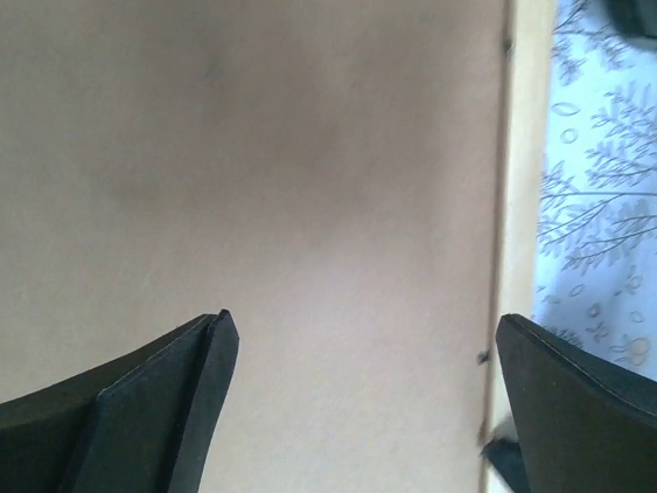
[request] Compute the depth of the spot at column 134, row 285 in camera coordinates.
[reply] 0.209 m.
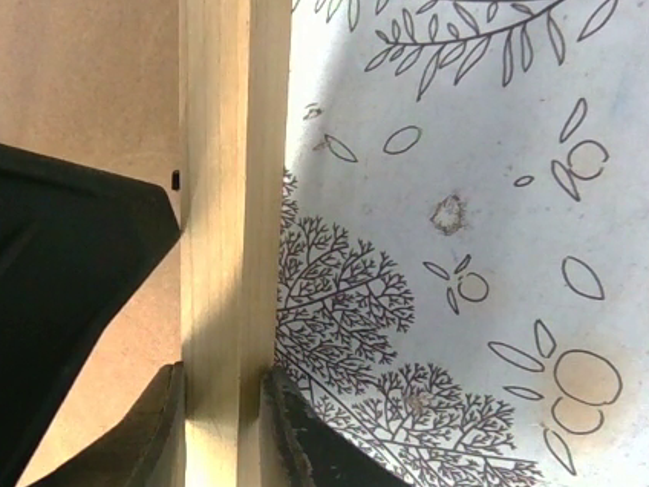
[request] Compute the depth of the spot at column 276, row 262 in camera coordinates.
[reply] 0.134 m.
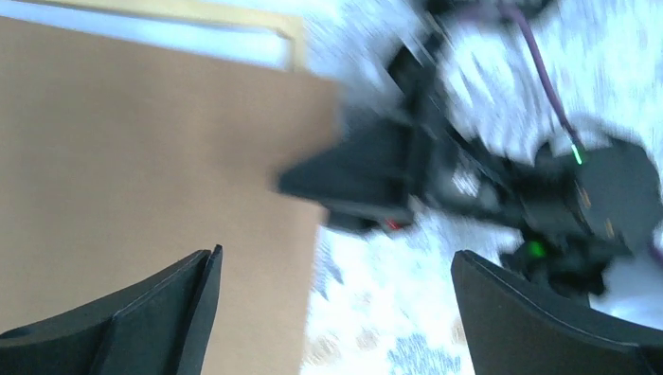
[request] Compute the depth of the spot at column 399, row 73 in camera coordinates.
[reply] 0.346 m.
